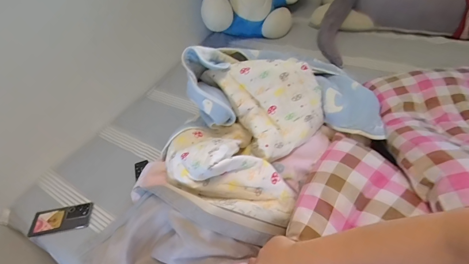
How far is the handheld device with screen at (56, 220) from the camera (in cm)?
80.2
